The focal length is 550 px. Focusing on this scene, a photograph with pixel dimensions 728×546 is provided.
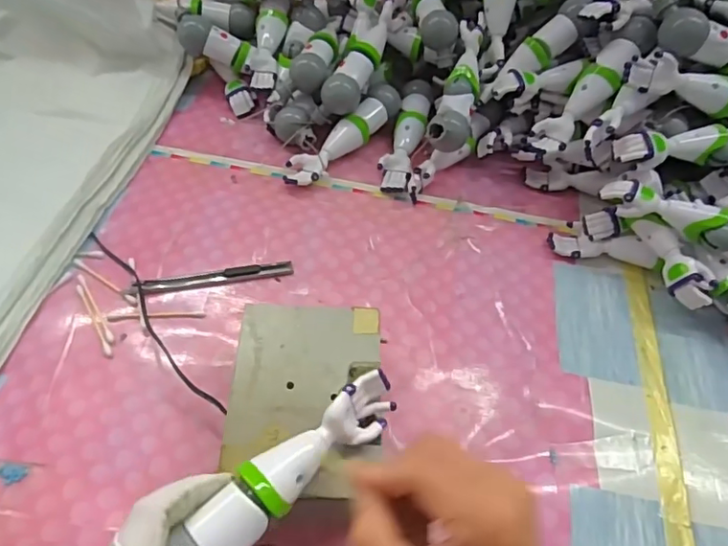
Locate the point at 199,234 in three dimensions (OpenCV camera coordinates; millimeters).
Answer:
(-140, -34, 467)

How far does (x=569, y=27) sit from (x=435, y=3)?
13.1cm

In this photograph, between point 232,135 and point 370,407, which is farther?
point 232,135

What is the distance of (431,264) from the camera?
0.470m

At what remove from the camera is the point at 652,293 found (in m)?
0.470

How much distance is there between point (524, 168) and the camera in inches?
21.14

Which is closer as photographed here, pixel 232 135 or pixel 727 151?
pixel 727 151

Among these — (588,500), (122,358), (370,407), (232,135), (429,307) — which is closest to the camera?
(370,407)

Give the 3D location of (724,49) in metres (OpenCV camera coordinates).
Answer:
(0.292, -0.182, 0.442)

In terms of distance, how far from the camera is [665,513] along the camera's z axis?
36.0 centimetres

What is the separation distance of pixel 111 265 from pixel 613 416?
15.68 inches

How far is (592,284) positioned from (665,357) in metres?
0.078

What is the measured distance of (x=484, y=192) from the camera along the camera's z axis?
20.90 inches

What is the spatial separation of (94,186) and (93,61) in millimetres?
189

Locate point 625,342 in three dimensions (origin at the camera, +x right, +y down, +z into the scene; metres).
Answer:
(0.206, 0.054, 0.436)

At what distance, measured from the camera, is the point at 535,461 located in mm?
378

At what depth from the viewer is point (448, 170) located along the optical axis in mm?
543

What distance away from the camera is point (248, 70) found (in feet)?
1.787

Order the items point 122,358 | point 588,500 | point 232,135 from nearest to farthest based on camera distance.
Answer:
point 588,500
point 122,358
point 232,135

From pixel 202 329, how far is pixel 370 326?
0.136m

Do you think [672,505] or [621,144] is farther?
[621,144]

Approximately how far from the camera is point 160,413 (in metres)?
0.374

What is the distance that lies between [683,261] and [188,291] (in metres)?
0.387
